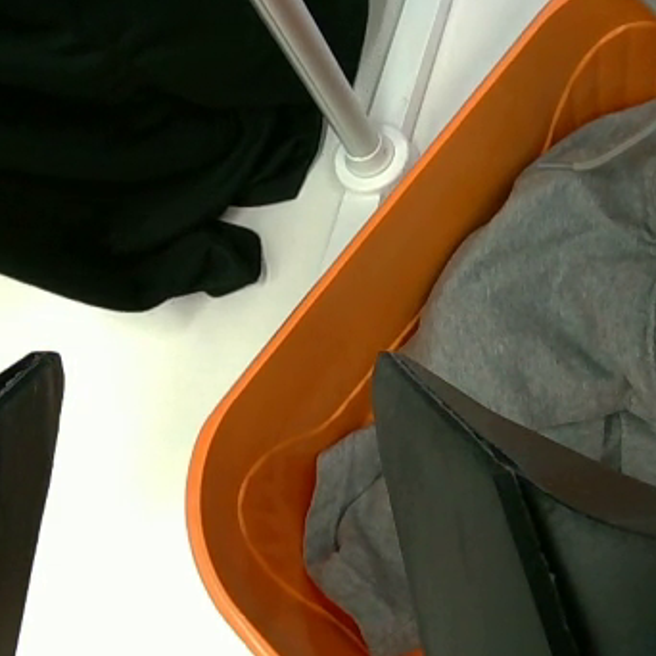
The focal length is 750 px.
Is the gripper currently to the right of the orange tub near (x=595, y=54), so that it must move left?
a) Yes b) No
Answer: b)
What's the z-distance of the orange tub near (x=595, y=54) from the camera?
a) 39.9 cm b) 82.1 cm
Answer: a)
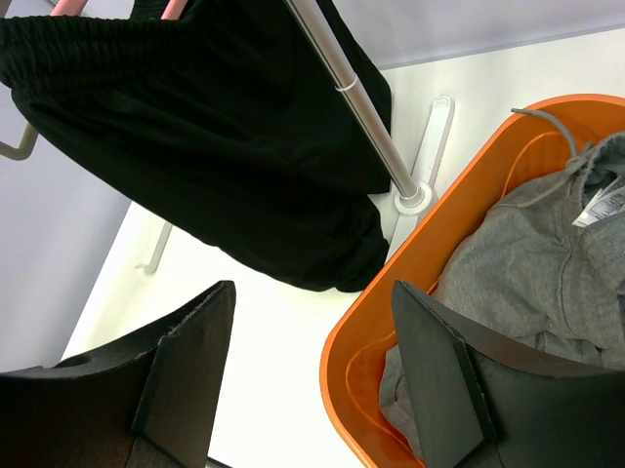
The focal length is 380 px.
Is the gripper currently to the right of the orange tub near (x=525, y=150), so that it must move left?
a) No b) Yes
Answer: a)
What's the z-distance of the orange tub near (x=525, y=150) from the camera?
a) 40.3 cm b) 10.0 cm c) 20.1 cm
Answer: a)
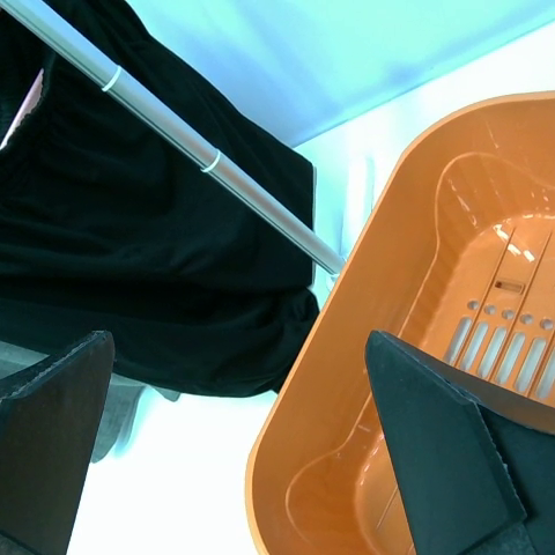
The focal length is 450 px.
Is the gripper currently to the right of the orange tub near (x=478, y=263), so that it must move left?
a) No b) Yes
Answer: a)
What's the z-distance of the orange tub near (x=478, y=263) from the camera?
a) 44.4 cm b) 29.0 cm c) 68.0 cm
Answer: a)
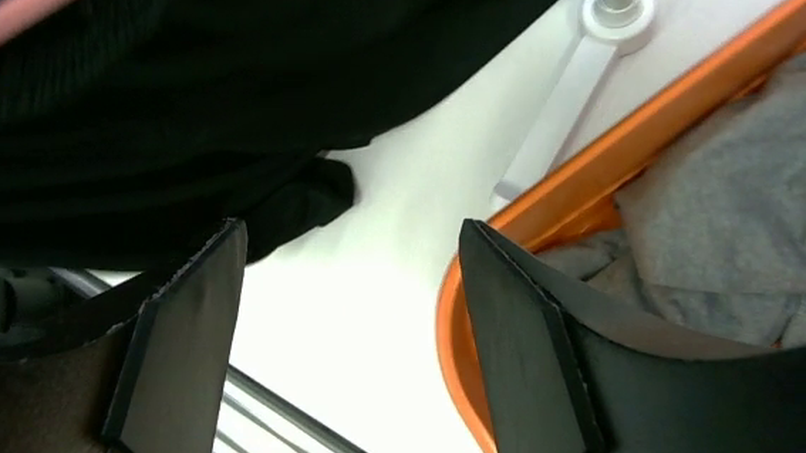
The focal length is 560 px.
Is the gripper currently to the right of the orange tub near (x=633, y=141), so that it must move left?
a) No b) Yes
Answer: a)
What's the z-distance of the orange tub near (x=633, y=141) from the camera?
a) 30.8 cm b) 18.1 cm
Answer: a)
